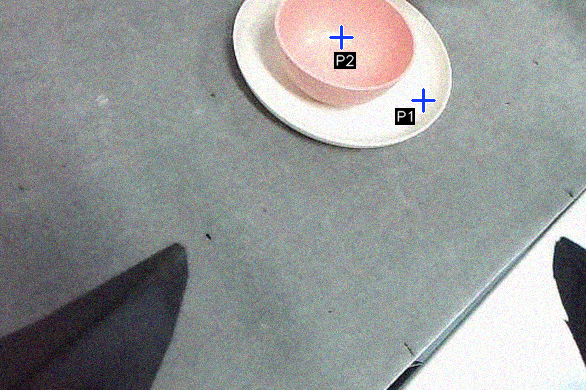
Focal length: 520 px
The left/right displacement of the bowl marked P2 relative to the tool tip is 31 mm left.
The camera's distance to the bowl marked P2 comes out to 501 mm.
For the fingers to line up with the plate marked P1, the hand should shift 47 mm right.
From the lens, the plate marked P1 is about 499 mm away.
